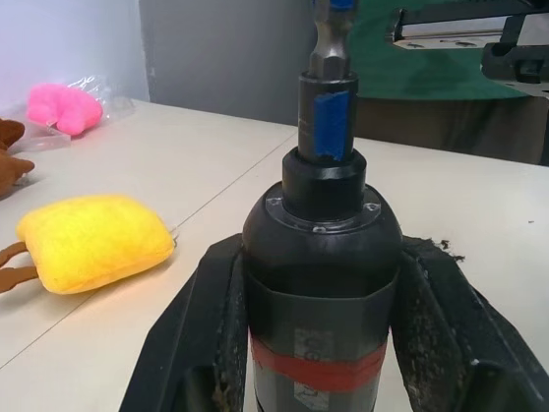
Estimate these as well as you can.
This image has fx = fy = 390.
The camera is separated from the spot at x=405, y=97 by 590 millimeters.
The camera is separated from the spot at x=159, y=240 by 277 millimeters.
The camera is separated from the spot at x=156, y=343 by 64 millimeters.
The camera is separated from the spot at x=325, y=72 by 68 millimeters.
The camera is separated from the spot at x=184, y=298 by 70 millimeters.
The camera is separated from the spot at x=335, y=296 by 71 millimeters.
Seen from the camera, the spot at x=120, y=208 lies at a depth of 277 millimeters.
